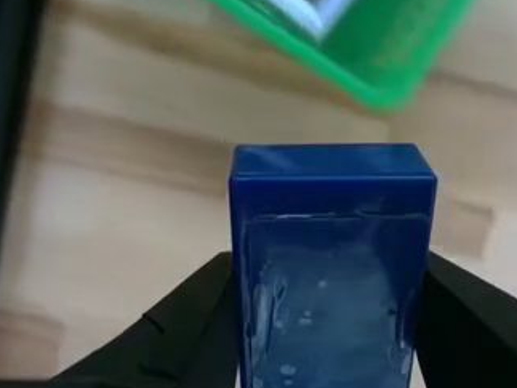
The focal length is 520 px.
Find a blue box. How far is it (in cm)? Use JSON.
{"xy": [332, 201], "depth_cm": 8.1}
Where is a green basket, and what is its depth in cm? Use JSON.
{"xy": [375, 55], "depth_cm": 20.8}
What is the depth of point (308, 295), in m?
0.09
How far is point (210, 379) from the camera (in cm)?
7.1
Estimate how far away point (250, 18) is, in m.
0.16
